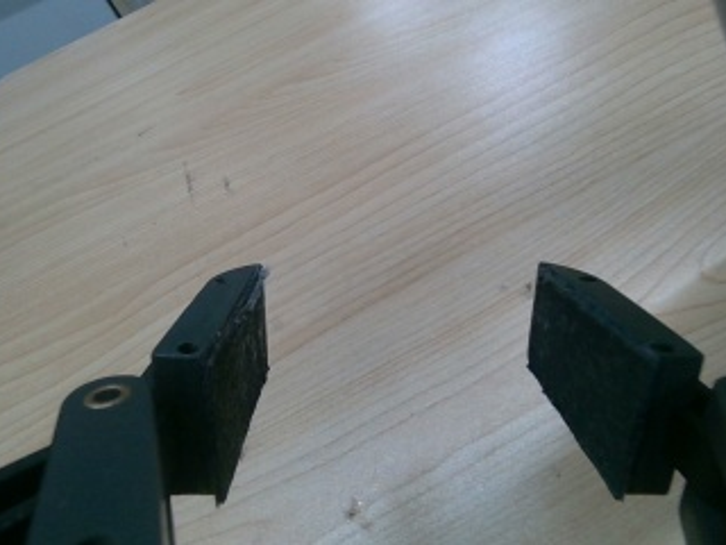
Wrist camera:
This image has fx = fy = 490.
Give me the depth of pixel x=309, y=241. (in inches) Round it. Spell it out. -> Nine inches
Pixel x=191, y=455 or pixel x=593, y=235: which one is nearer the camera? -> Pixel x=191, y=455
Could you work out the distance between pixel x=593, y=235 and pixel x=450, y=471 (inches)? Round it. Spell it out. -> Four inches
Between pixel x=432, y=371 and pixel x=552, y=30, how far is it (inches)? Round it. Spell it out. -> Eight inches
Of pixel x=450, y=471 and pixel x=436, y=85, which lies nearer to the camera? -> Pixel x=450, y=471
